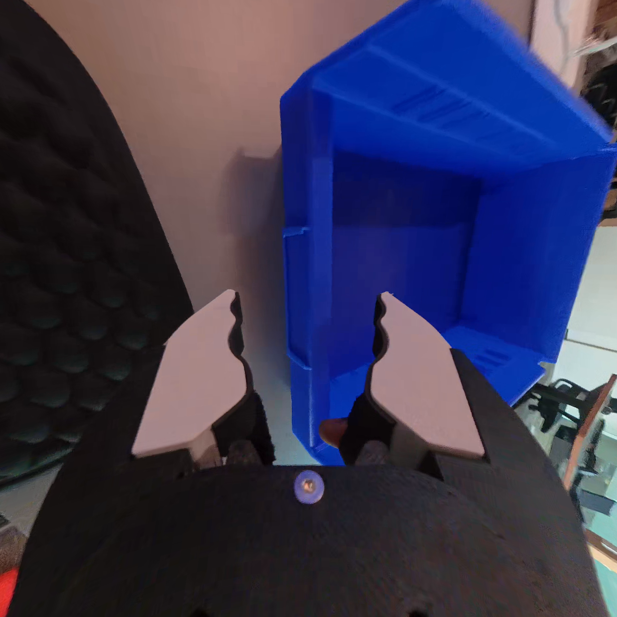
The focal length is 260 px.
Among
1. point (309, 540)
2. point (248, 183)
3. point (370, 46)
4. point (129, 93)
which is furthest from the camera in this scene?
point (248, 183)

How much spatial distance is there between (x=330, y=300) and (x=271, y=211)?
7.2cm

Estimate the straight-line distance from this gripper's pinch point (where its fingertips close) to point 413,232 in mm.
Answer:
165

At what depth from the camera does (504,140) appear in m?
0.186

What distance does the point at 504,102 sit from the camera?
0.133 meters

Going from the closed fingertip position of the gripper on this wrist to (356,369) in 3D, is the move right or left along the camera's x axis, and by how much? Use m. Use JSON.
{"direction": "right", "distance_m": 0.048}

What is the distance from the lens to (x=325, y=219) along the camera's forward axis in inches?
5.07

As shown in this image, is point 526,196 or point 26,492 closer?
point 26,492

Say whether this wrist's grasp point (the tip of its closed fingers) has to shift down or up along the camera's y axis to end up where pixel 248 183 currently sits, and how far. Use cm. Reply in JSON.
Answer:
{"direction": "up", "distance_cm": 6.6}

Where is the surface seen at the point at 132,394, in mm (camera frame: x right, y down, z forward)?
(-49, 24, 72)

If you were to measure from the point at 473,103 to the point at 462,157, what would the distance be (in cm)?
9.8

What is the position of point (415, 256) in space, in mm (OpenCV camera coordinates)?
(109, -53, 264)

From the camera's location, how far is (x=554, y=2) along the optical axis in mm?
294

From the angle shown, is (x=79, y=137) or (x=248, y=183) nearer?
(x=79, y=137)

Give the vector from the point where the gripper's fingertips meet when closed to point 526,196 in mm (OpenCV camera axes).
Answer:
(231, -109, 127)

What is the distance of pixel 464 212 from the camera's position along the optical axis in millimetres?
296

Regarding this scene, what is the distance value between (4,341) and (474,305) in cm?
40.4

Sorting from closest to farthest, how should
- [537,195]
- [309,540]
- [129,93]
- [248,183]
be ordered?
1. [309,540]
2. [129,93]
3. [248,183]
4. [537,195]

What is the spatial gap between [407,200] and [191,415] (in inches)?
9.58

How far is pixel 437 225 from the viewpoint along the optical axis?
27.3 cm

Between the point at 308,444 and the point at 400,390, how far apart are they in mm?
113

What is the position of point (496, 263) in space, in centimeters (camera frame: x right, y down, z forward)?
(22.1, -5.3, 30.4)

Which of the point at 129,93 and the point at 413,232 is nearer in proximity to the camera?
the point at 129,93

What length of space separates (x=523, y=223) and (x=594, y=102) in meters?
1.470

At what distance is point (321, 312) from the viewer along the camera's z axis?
0.464 feet

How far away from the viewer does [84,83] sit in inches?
3.81

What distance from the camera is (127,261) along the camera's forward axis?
0.113 metres
